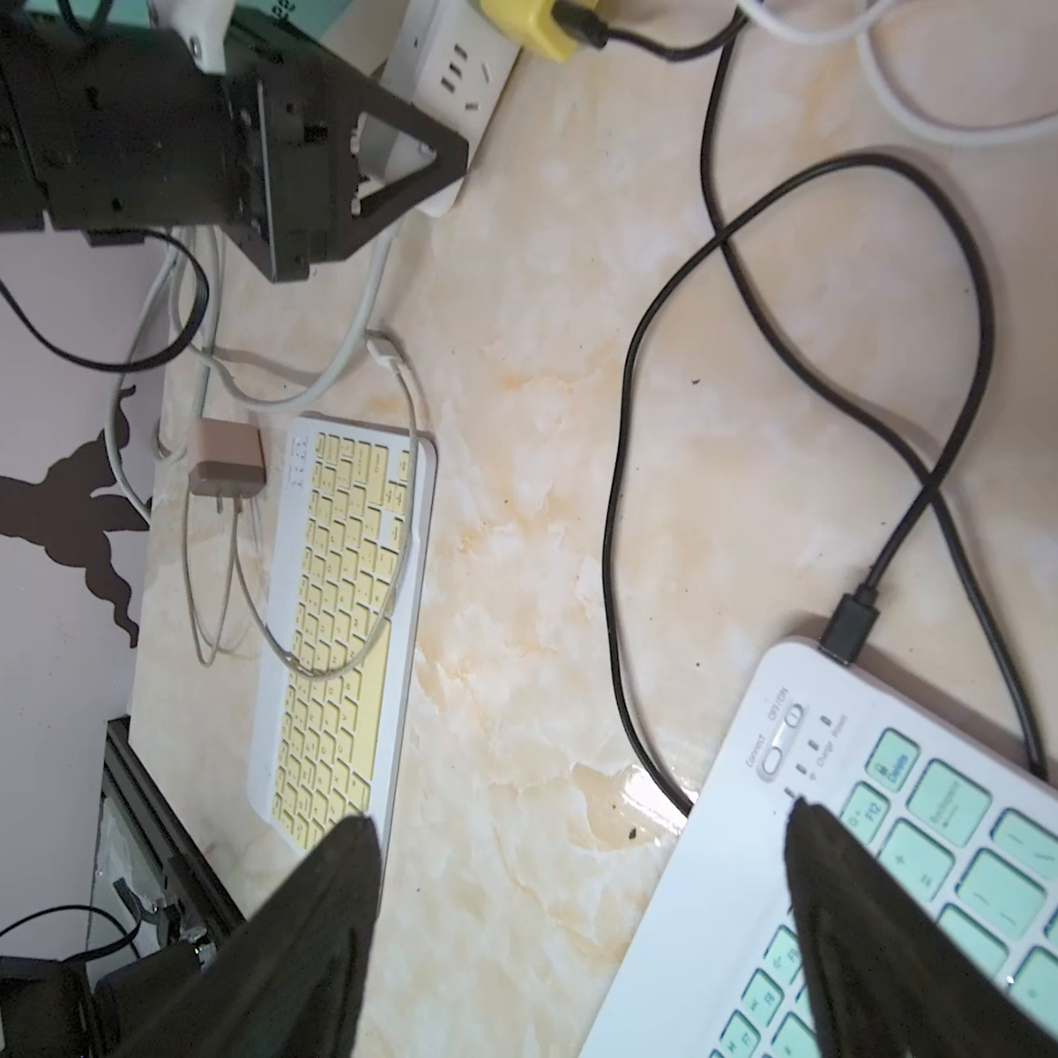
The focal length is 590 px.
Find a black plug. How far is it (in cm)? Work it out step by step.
Position in the image: (851, 627)
Opposite edges: (834, 657), (869, 588)
Size in pixels = √((869 - 834)² + (657 - 588)²) = 77 px
Actual size ≈ 2.1 cm
Distance from the camera = focal length × actual size / size in pixels = 590 × 2.1 / 77 = 16.1 cm
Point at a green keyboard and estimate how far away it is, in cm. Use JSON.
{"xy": [1033, 869], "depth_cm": 14.3}
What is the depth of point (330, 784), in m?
0.35
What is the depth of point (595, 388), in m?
0.24
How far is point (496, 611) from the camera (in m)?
0.27
